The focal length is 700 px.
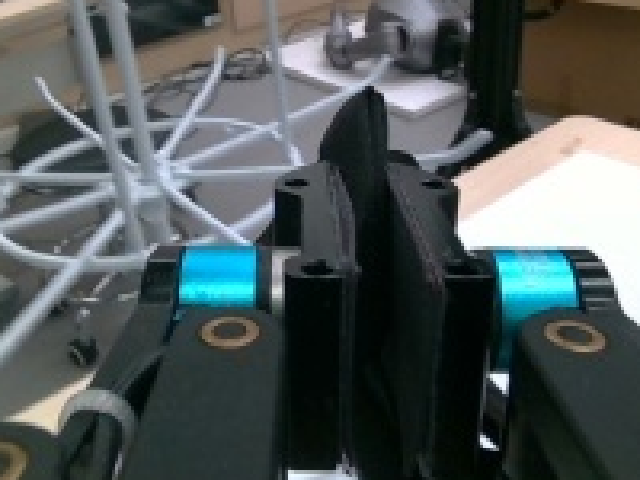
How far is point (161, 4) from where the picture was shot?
110.84 inches

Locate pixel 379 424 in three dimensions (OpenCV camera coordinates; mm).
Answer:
(8, 24, 95)

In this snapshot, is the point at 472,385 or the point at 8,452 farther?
the point at 472,385

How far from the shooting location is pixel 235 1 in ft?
9.23

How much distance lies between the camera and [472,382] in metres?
0.08

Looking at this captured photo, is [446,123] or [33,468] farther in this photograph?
[446,123]

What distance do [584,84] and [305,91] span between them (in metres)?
0.96

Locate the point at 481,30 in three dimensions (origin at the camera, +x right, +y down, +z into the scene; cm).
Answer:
(34.9, -45.6, 149.4)

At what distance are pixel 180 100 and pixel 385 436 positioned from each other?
256.8cm

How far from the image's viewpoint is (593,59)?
6.699 ft

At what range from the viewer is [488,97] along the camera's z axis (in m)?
1.57

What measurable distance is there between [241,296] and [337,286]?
12 mm

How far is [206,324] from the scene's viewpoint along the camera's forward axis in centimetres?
7.3

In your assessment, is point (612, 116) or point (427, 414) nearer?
point (427, 414)

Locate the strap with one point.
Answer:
(379, 209)

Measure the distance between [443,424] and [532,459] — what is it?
0.47 inches

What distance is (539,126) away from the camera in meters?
2.17

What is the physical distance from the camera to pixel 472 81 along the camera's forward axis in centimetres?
156.4
